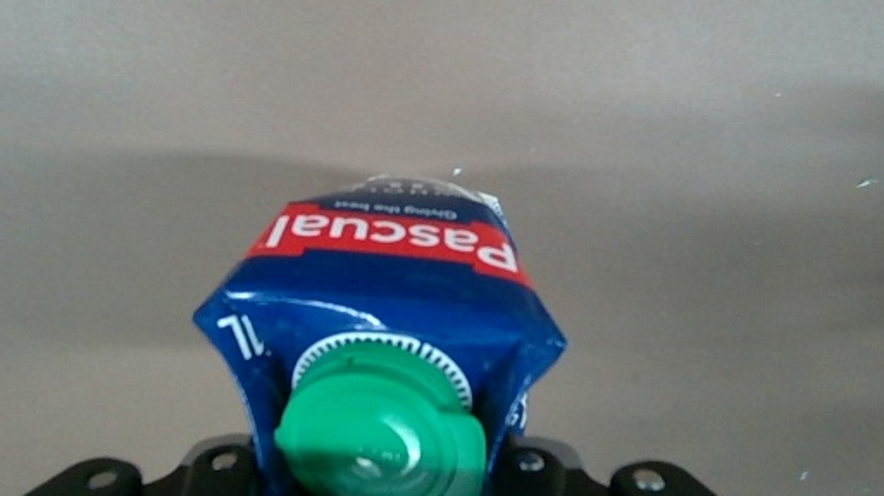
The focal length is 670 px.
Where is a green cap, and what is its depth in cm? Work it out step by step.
Pixel: (379, 440)
Opposite edges: (296, 389), (480, 487)
Apparent size = sqrt((480 - 296)**2 + (487 - 389)**2) = 208 px
Actual size ~ 3.4 cm
Distance = focal length * actual size / apparent size = 670 * 3.4 / 208 = 11.0 cm
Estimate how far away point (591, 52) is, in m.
0.35
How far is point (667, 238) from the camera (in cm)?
37.5
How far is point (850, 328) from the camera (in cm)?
39.9
